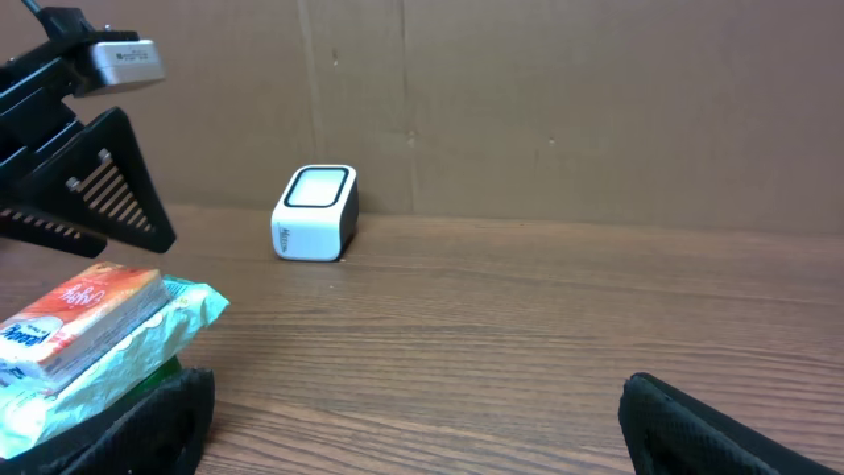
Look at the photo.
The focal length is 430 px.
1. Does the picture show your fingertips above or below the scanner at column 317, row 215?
Below
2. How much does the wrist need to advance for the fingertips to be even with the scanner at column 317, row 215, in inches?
~15.8 in
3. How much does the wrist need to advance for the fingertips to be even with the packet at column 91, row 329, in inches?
~4.2 in
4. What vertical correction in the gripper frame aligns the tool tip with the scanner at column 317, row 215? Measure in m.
Down by 0.119 m
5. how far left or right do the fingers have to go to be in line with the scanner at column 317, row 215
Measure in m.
Left by 0.123 m
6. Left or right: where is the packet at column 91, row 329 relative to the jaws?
Left
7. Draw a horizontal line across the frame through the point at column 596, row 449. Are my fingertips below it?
No
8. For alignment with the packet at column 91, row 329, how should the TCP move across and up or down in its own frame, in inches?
Left by 6.7 in and down by 2.5 in
